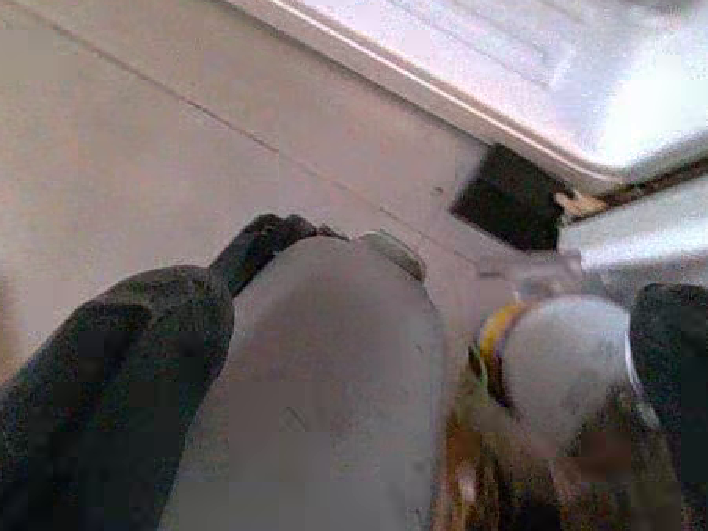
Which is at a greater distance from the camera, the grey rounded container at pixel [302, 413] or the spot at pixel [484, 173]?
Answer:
Of the grey rounded container at pixel [302, 413] and the spot at pixel [484, 173], the more remote from the camera is the spot at pixel [484, 173].
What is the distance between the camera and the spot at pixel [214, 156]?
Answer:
From where the picture was taken, the spot at pixel [214, 156] is about 0.550 m away.
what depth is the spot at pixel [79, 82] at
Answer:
The distance from the camera to the spot at pixel [79, 82] is 0.549 m.
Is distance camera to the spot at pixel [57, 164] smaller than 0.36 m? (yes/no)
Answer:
No
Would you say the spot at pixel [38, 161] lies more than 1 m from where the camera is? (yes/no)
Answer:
No
